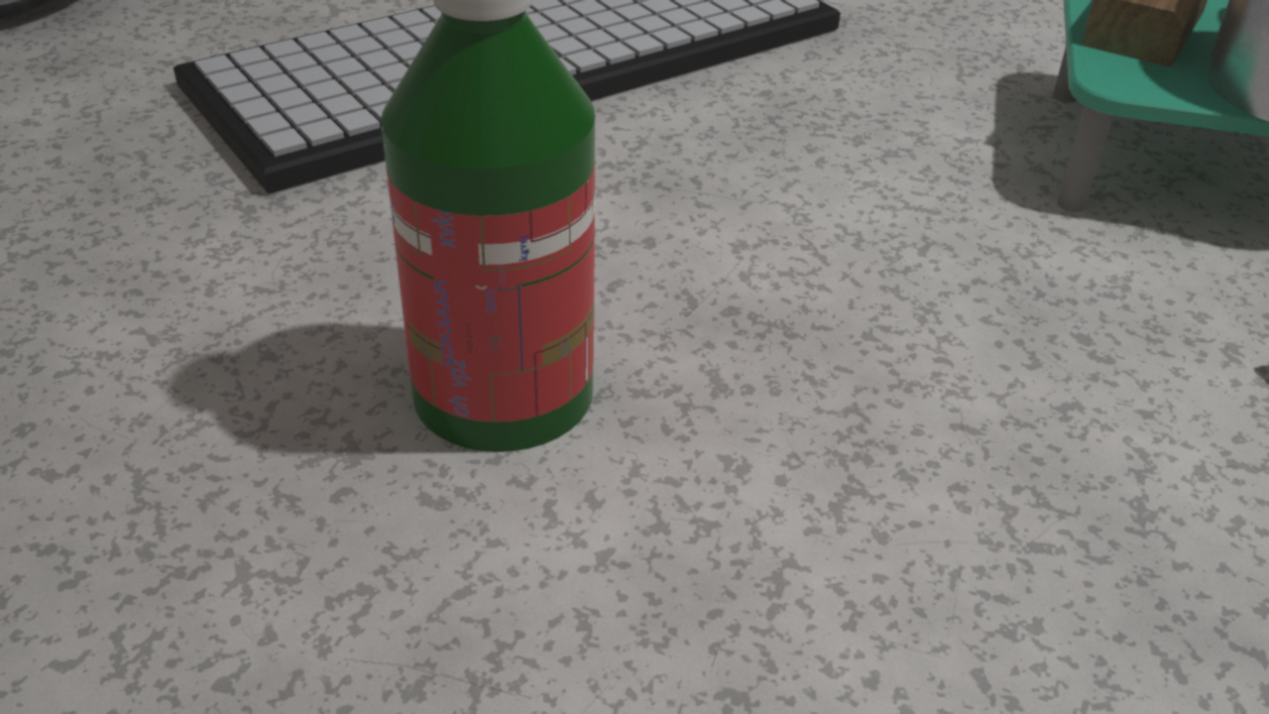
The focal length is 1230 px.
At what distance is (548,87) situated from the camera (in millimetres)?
380

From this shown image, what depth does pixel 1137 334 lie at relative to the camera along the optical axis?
1.683 ft

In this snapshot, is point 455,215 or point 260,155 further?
point 260,155

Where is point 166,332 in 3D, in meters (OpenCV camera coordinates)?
(-0.190, -0.010, 0.497)

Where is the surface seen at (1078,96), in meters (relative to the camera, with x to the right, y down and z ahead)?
(0.201, -0.118, 0.555)

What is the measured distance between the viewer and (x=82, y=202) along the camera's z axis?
1.870ft

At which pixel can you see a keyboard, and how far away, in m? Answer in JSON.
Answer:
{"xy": [355, 69], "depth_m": 0.646}

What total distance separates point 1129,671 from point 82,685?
0.317m

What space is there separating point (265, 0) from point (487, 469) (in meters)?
0.441

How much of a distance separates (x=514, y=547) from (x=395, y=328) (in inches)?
5.18

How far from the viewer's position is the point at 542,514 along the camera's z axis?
1.391 feet

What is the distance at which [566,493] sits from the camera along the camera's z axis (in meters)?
0.432

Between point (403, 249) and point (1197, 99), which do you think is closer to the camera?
point (403, 249)

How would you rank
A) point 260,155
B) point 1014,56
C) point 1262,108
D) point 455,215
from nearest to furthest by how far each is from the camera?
point 455,215, point 1262,108, point 260,155, point 1014,56

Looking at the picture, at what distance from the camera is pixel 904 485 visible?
44.0 cm

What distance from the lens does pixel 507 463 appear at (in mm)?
443

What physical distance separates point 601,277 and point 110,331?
20.3 centimetres

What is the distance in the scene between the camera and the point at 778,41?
0.716 metres
